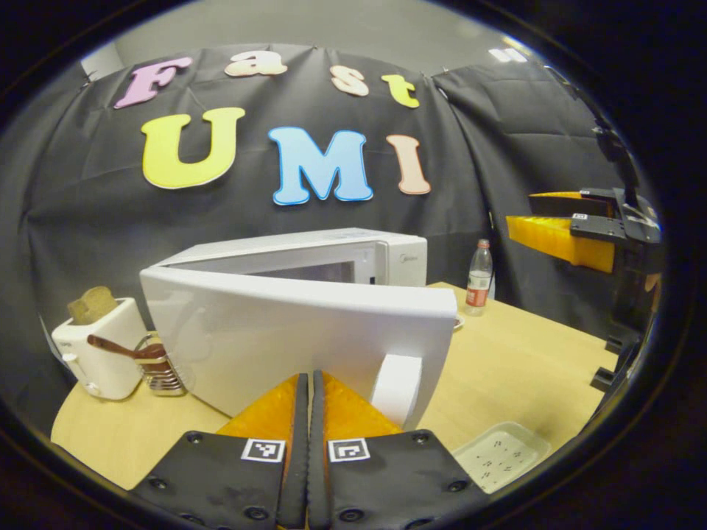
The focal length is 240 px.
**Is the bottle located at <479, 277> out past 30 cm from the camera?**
yep

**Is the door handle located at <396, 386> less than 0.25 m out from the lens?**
yep

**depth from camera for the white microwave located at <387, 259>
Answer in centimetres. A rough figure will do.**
36 cm or so.

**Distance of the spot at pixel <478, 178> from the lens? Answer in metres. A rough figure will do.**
Maybe 1.06 m.

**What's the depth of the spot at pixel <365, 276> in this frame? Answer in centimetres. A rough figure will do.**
38 cm or so.

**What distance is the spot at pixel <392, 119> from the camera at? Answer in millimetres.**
That's 888 mm.

